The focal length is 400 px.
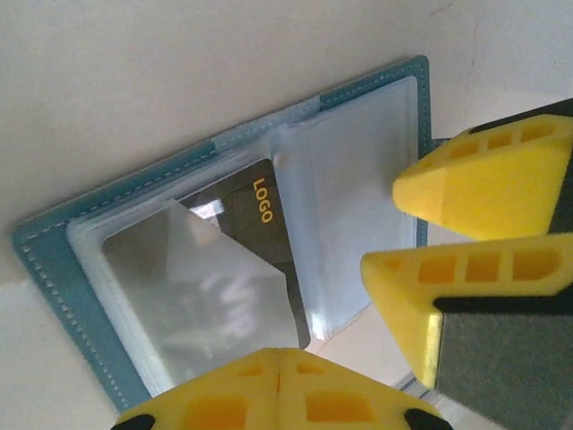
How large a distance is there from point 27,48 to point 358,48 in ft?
0.345

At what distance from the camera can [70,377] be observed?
11.7 centimetres

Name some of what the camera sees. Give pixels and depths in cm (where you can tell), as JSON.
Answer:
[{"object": "dark card", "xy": [264, 216], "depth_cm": 13.6}, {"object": "clear sleeve", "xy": [355, 209]}]

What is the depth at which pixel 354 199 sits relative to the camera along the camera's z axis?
17.0 cm

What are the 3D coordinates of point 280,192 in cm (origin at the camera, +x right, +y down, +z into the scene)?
(-0.2, -0.8, 13.9)

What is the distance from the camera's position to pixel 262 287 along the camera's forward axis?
14.4 cm

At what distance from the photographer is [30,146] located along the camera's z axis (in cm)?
9.2

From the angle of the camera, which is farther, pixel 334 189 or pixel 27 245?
pixel 334 189

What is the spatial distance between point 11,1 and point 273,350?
9.2 centimetres

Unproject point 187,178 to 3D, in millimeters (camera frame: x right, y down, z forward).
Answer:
(-28, -10, 114)

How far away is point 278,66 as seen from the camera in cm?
12.7

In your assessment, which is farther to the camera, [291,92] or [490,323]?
[291,92]

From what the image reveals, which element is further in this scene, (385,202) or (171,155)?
(385,202)

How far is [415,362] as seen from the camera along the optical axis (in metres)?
0.119

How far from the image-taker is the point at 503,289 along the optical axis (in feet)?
0.315

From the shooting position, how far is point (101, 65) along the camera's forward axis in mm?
96

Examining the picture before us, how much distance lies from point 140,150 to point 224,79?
32 mm

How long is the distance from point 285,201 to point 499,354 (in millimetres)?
79
